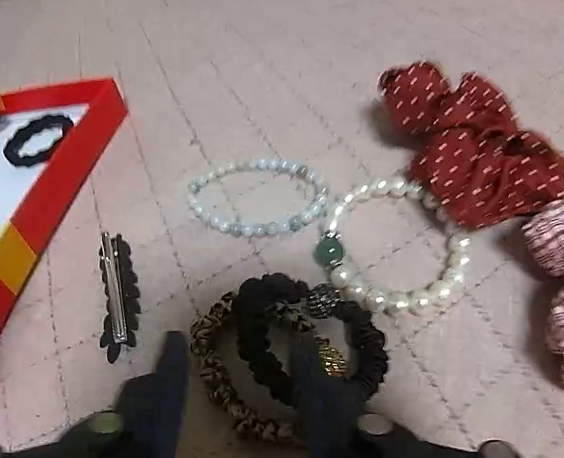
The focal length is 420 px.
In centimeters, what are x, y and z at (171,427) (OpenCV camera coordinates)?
(-2.3, 4.2, 8.0)

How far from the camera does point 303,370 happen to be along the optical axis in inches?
4.15

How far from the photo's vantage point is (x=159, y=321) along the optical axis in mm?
168

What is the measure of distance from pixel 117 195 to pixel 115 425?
0.551 ft

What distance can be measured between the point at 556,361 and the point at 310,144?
15.9cm

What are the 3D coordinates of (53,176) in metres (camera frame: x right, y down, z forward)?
(-0.122, -0.029, 0.200)

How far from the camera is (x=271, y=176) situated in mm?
211

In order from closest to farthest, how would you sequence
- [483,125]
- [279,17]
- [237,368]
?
[237,368]
[483,125]
[279,17]

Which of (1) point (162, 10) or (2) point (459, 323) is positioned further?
(1) point (162, 10)

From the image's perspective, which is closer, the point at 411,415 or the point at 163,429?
the point at 163,429

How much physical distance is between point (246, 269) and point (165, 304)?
38mm

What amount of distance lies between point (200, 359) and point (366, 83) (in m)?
0.19

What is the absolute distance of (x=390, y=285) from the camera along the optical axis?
16.5 centimetres

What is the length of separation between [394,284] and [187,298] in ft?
0.28

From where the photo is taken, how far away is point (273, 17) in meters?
0.32

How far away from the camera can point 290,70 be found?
26.5cm

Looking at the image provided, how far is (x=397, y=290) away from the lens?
0.16m

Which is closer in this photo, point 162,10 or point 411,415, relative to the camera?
point 411,415

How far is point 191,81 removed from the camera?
0.28 metres

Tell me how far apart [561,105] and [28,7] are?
70.8 cm

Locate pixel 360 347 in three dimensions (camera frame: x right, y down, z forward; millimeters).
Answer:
(29, 42, 144)

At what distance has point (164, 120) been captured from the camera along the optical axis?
0.25 metres

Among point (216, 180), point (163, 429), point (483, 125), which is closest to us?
point (163, 429)
